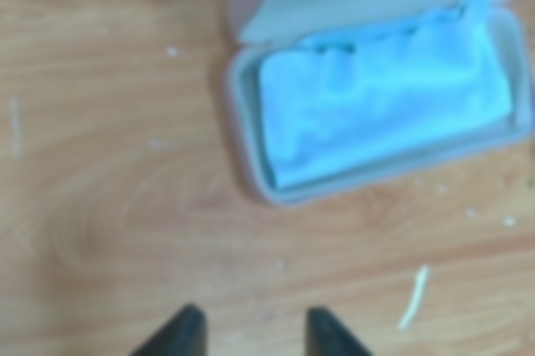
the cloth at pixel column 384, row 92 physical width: 6 cm
